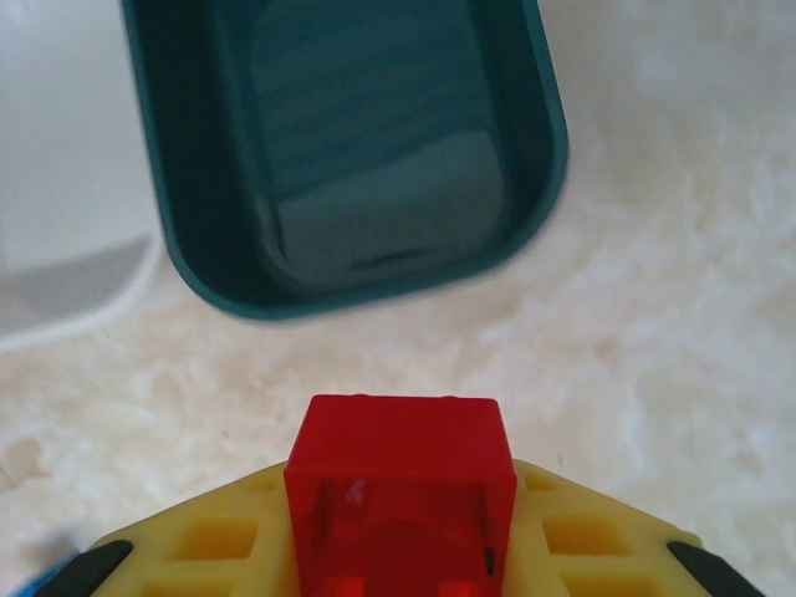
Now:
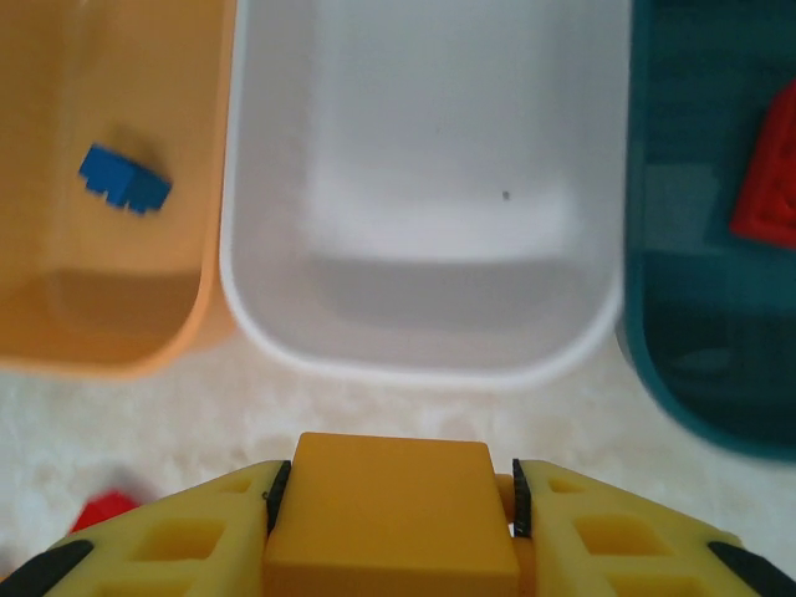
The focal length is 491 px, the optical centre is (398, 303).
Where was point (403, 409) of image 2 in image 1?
[118, 382]
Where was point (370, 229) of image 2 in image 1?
[56, 234]
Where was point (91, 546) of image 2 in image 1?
on the gripper
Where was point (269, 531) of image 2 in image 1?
on the gripper
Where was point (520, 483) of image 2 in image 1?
on the gripper
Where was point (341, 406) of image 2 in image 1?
[69, 395]
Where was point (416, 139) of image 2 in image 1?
[76, 146]
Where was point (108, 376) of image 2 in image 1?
out of view
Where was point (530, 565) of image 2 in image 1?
on the gripper
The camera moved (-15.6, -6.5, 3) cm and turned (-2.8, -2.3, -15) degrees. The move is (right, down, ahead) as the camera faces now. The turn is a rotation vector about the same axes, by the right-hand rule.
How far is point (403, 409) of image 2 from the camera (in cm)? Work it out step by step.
Same point in image 1: (118, 382)
Lens distortion: small
Without the rotation = (118, 382) rotated by (2.8, 2.3, 15) degrees = (137, 286)
Shift in x = 137 − 403 = -266 px
Pixels from centre = 137 − 398 = -261 px
Depth = (focal length × move right − pixels from centre × move ahead) ÷ shift = (491 × (-15.6) − (-261) × 3) ÷ (-266) = (-7659.6 − (-783)) ÷ (-266) = -6876.6 ÷ (-266) = 25.9 cm
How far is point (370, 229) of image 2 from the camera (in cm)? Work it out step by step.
Same point in image 1: (56, 234)
Lens distortion: small
Without the rotation = (56, 234) rotated by (2.8, 2.3, 15) degrees = (112, 129)
Shift in x = 112 − 370 = -258 px
Pixels from centre = 112 − 398 = -286 px
Depth = (focal length × move right − pixels from centre × move ahead) ÷ shift = (491 × (-15.6) − (-286) × 3) ÷ (-258) = (-7659.6 − (-858)) ÷ (-258) = -6801.6 ÷ (-258) = 26.4 cm
